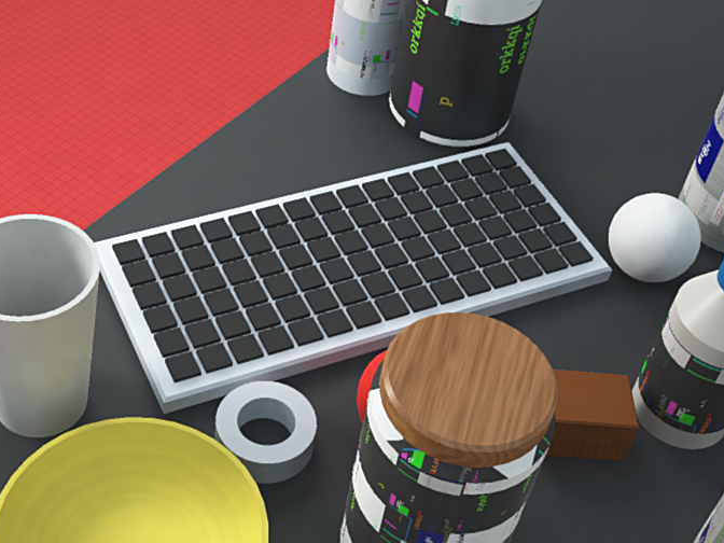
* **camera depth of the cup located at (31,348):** 58 cm
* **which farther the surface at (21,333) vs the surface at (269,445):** the surface at (269,445)
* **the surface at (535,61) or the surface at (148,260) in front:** the surface at (148,260)
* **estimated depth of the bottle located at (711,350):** 64 cm
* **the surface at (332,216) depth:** 77 cm
